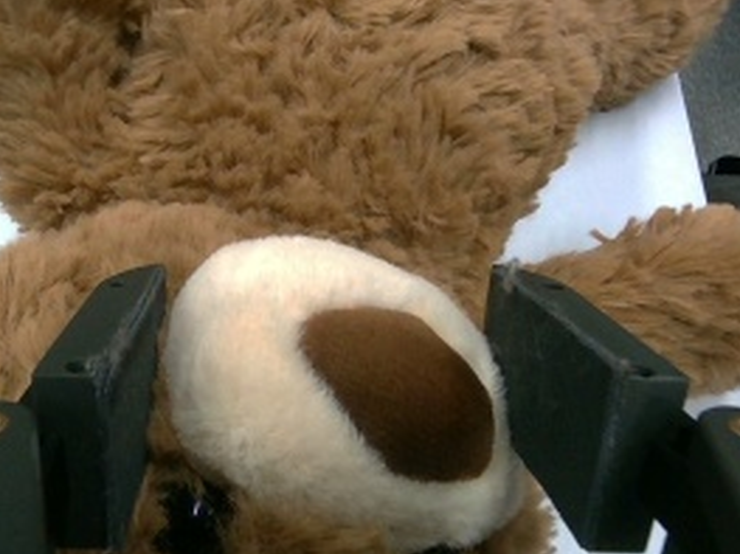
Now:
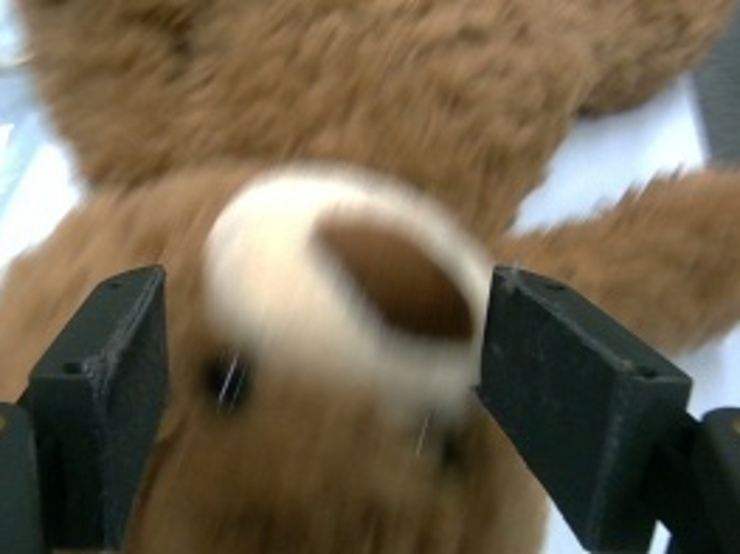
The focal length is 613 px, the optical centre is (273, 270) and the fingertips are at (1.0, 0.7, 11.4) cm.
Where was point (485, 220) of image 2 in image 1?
[483, 265]
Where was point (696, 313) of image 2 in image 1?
[702, 373]
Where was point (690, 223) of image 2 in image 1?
[700, 273]
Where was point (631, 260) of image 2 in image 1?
[635, 309]
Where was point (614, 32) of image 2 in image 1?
[613, 29]
